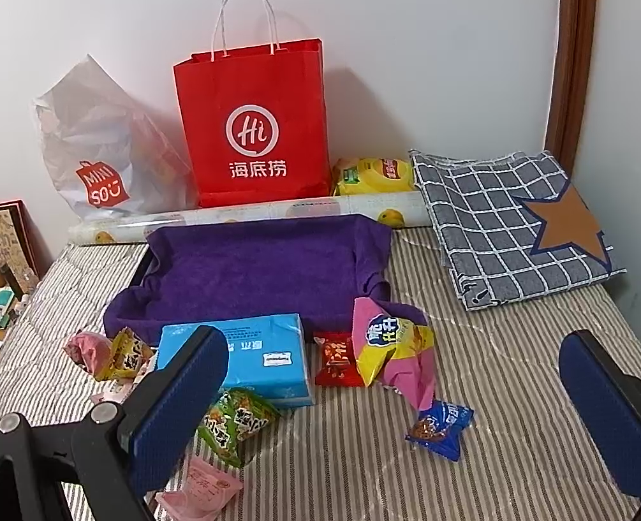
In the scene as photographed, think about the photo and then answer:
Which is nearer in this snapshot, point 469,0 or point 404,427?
point 404,427

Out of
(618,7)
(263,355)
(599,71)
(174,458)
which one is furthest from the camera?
(599,71)

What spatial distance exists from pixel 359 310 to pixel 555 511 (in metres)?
0.286

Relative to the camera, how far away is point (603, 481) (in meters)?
0.253

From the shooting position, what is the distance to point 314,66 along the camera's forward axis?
0.500m

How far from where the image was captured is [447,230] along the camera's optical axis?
0.503 m

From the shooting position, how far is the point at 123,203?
0.615 m

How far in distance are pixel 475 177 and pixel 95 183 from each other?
65.8 centimetres

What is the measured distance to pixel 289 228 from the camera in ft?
1.939

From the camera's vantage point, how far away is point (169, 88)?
64.9cm

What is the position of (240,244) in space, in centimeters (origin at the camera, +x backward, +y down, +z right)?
(-59.6, -2.3, -12.4)

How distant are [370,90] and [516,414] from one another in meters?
0.570

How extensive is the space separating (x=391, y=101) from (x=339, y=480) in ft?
2.002

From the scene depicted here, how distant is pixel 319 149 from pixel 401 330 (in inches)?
12.98

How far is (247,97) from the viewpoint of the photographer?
540mm

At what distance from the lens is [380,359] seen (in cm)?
35.5

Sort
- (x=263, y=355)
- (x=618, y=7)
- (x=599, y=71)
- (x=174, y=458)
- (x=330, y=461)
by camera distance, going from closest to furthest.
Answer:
1. (x=174, y=458)
2. (x=330, y=461)
3. (x=263, y=355)
4. (x=618, y=7)
5. (x=599, y=71)

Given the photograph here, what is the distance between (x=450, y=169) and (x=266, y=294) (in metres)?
0.363

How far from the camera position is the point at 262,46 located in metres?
0.570

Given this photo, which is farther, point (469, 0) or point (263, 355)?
point (469, 0)

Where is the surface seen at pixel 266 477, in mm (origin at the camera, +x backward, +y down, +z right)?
(-323, 200, -57)

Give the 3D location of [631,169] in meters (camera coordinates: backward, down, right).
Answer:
(-0.475, -0.139, 0.497)

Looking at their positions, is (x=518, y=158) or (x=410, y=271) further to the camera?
(x=518, y=158)
